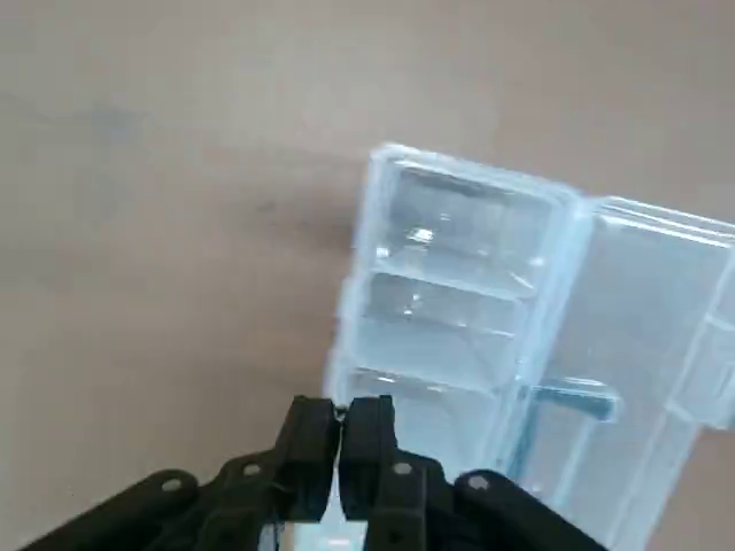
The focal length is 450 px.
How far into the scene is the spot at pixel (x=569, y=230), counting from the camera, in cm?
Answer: 22.8
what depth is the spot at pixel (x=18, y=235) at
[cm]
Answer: 33.0
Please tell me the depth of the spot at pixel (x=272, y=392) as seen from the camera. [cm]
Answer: 35.6
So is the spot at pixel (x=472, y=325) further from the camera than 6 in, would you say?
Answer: Yes
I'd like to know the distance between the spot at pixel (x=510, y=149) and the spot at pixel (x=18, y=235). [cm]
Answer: 36.7
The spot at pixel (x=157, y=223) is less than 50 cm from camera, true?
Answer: Yes
